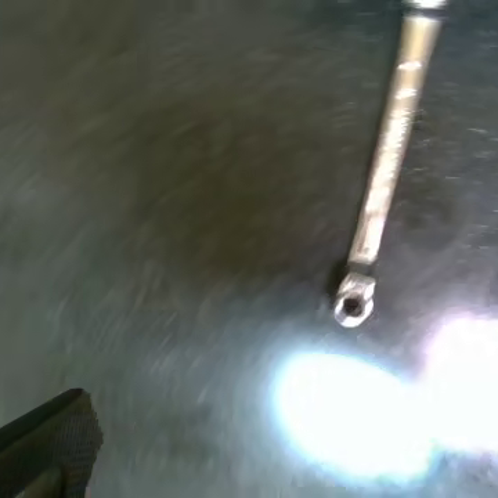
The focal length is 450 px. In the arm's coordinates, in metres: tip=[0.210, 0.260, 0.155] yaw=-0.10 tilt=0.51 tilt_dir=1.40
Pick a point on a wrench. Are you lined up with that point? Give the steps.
Wrench: pixel (354, 302)
Going straight down, the gripper lands at: (310, 325)
Offset right in the picture ≈ 0.024 m
Offset up in the picture ≈ 0.013 m
Picture right, in the arm's axes = (cos(yaw), sin(yaw)) = (cos(-0.10), sin(-0.10)) = (0.995, -0.100)
Picture up, in the arm's axes = (-sin(yaw), cos(yaw)) = (0.100, 0.995)
Move = offset right * picture right + offset up * picture up = 0.024 * (0.995, -0.100) + 0.013 * (0.100, 0.995) = (0.025, 0.011) m
Goal = tip + move = (0.210, 0.260) + (0.025, 0.011) = (0.235, 0.271) m
Distance to move = sqrt(0.025^2 + 0.011^2) = 0.027 m
Lined up (within 0.02 m)? 0.027 >= 0.02, so no
